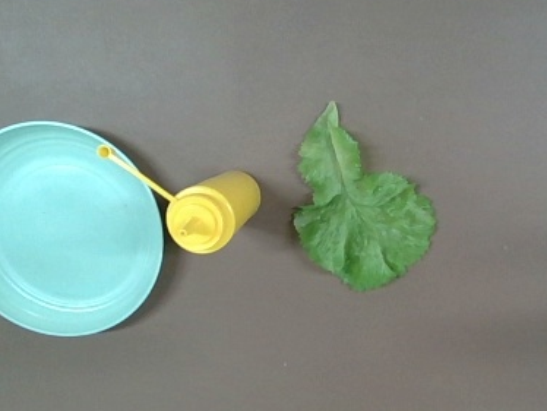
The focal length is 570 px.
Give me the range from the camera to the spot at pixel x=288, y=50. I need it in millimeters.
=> 516 mm.
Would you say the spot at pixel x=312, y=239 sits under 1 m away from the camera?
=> Yes.
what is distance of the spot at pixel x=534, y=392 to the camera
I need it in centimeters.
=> 52.1 cm.
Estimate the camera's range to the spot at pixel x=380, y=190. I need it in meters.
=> 0.500 m.
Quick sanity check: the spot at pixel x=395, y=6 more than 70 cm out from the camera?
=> No.
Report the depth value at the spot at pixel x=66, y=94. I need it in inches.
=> 21.7 in.
